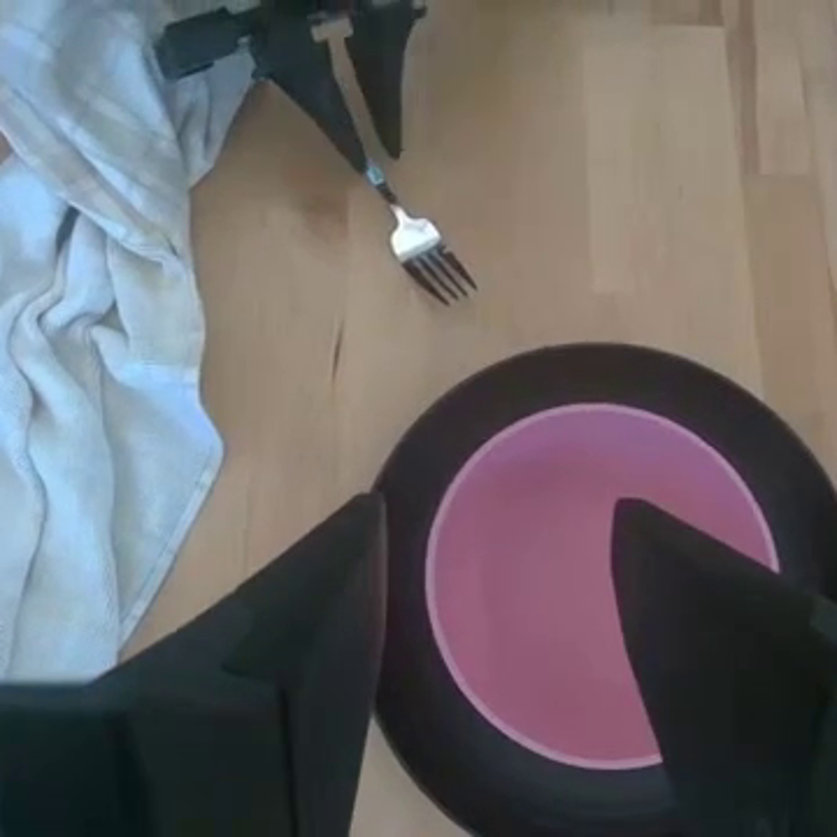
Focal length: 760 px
Horizontally in the image, the pink bowl @ (589, 570) is, relative to the black plate @ (787, 475), to the left.
Gripper direction (vertical, image) to get closer to the pink bowl @ (589, 570): down.
